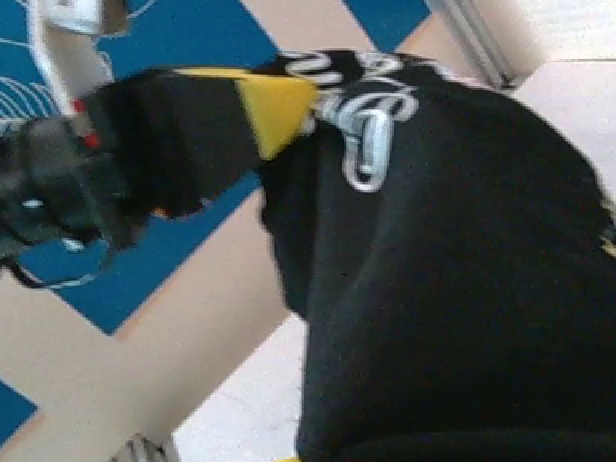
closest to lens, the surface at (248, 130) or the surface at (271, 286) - The surface at (248, 130)
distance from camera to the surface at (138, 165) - 27.0 centimetres
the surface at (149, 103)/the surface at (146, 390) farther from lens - The surface at (146, 390)
